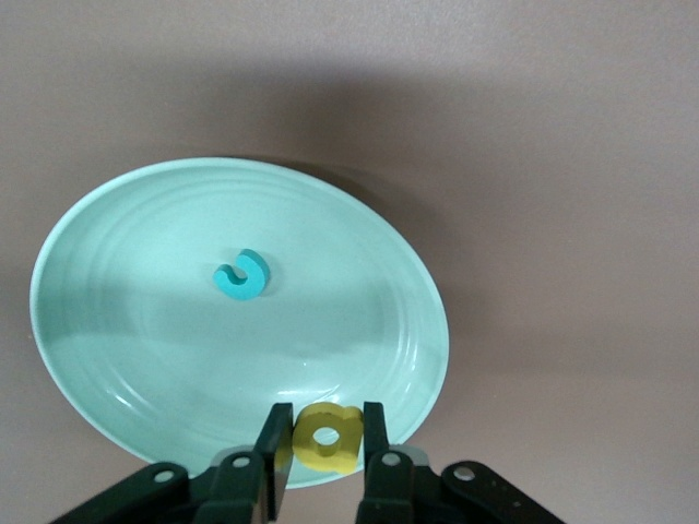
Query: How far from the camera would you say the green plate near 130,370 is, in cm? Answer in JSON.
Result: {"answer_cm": 23.0}
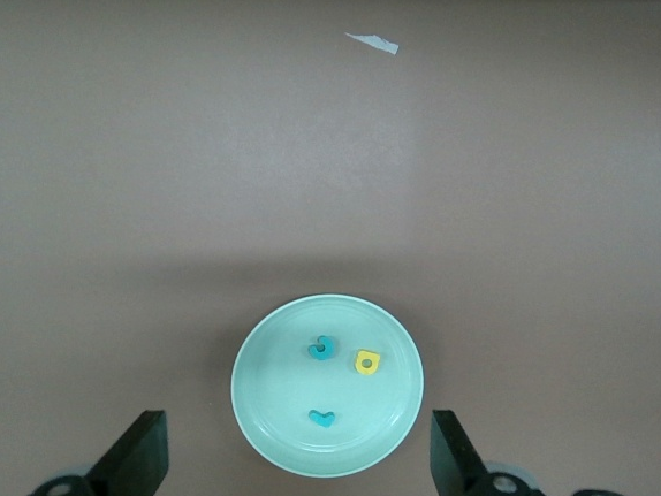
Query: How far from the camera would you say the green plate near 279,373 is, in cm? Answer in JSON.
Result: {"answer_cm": 46.8}
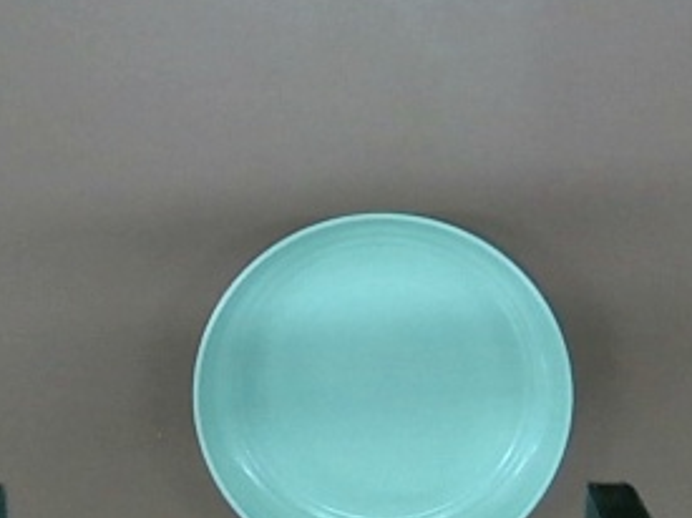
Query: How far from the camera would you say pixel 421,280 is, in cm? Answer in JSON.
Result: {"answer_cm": 52.3}
